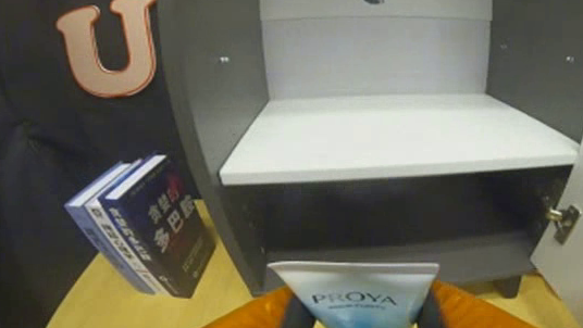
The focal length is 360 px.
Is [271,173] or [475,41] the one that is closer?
[271,173]

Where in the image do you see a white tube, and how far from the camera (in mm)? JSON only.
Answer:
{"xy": [361, 307], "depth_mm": 113}

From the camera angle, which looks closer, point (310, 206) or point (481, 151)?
point (481, 151)

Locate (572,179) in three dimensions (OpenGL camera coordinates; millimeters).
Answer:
(326, -22, -323)

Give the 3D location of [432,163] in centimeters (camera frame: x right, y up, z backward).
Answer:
(13.8, 0.1, -33.2)

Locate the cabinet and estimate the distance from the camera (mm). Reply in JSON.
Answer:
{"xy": [396, 86], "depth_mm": 587}

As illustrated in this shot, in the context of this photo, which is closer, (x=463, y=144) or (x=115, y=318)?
(x=463, y=144)

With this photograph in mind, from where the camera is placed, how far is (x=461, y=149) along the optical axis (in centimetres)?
35.3

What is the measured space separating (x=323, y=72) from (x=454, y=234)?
374 millimetres

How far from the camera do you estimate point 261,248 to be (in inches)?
19.24

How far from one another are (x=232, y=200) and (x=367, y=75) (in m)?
0.351

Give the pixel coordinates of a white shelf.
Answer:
(396, 138)

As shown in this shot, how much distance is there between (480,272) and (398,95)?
0.363 meters

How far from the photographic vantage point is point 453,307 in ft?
0.356

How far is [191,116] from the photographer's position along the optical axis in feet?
0.968

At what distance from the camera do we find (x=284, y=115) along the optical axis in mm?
515

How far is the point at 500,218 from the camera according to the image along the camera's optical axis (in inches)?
20.08

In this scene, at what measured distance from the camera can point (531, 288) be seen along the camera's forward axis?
44.5cm

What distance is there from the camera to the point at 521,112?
0.449 m

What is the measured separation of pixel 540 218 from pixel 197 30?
1.674ft
